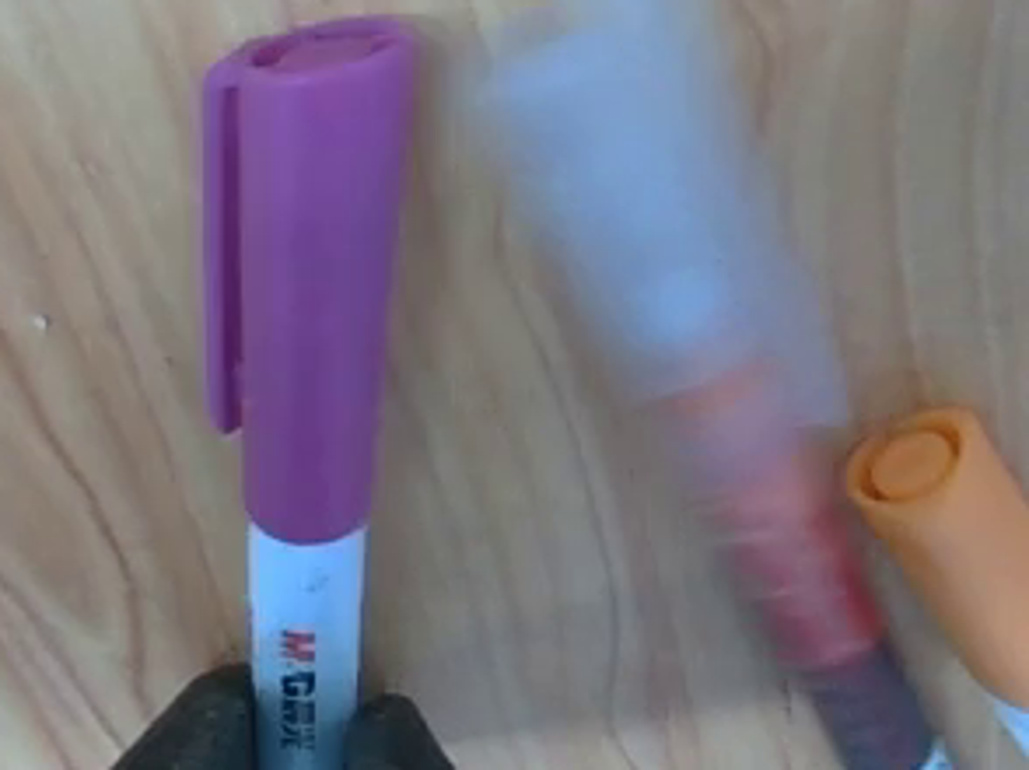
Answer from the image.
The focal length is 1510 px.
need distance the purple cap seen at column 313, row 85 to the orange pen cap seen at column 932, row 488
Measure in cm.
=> roughly 6.2 cm
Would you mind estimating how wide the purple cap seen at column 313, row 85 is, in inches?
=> Around 0.6 in across.
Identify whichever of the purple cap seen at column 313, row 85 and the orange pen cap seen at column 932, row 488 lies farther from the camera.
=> I think the orange pen cap.
